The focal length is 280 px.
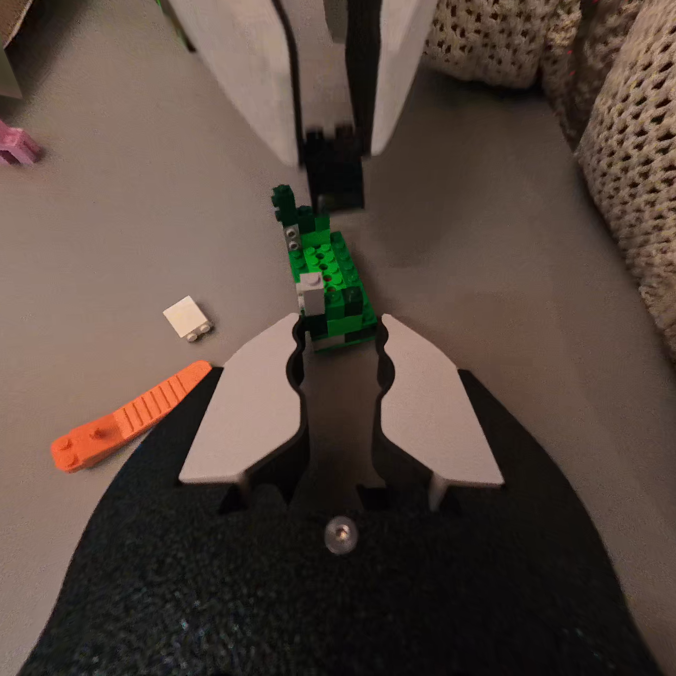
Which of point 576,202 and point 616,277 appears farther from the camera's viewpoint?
point 576,202

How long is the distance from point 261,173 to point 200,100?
95 millimetres

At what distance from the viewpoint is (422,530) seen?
50mm

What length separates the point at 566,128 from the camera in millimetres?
227

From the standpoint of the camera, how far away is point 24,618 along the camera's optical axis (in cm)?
11.2

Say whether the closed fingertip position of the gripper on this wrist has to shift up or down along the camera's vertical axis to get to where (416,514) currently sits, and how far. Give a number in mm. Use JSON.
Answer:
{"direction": "down", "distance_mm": 42}

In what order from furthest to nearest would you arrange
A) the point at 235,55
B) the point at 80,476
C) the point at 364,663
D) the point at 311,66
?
the point at 311,66 > the point at 80,476 > the point at 235,55 > the point at 364,663

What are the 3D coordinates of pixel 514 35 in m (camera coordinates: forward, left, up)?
(0.192, -0.119, 0.205)

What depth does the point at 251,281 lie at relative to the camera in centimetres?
16.9

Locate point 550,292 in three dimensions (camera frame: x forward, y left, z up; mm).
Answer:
(169, -126, 27)

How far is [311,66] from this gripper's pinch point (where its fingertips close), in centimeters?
24.3

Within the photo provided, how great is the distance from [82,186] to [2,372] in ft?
0.420

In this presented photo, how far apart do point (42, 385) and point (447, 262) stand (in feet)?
0.760

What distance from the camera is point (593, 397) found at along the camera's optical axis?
14.7cm

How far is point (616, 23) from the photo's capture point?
0.567 feet

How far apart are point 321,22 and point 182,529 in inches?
15.49

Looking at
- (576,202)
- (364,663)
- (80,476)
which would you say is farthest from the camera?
(576,202)

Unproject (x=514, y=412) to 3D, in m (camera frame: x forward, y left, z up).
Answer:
(0.144, -0.090, -0.038)

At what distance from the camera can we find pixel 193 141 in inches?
8.20

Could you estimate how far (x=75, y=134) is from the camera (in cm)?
20.8

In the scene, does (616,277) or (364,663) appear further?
(616,277)

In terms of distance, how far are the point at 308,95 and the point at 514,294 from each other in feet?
0.724

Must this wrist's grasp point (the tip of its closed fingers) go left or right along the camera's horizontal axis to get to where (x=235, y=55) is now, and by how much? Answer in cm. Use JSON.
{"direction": "left", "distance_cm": 2.2}

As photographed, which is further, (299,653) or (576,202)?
(576,202)

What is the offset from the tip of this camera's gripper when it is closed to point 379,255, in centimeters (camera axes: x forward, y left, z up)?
(3.2, -2.5, 4.2)

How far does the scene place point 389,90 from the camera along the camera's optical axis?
6.9 centimetres

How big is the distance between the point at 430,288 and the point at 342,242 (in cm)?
6.0
